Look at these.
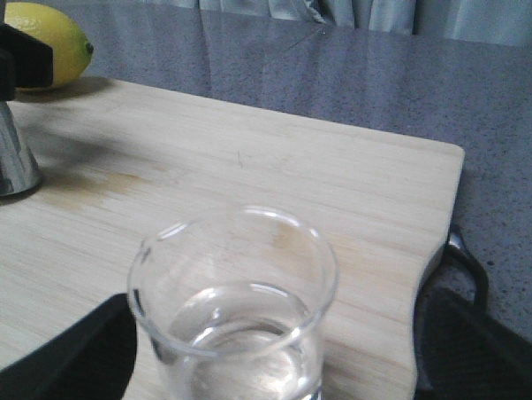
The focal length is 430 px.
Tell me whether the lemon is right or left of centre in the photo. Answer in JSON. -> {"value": "left"}
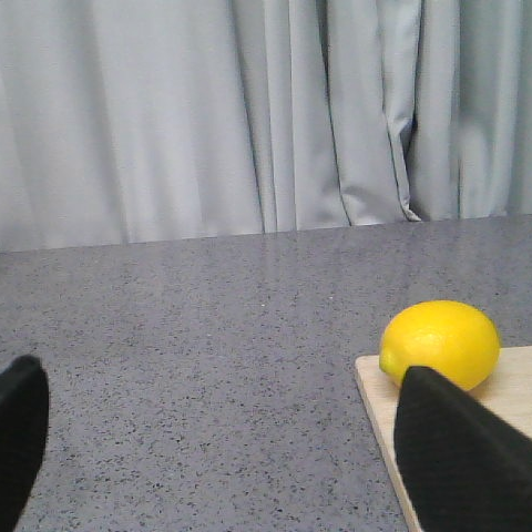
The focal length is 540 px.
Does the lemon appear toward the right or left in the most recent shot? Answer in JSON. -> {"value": "right"}
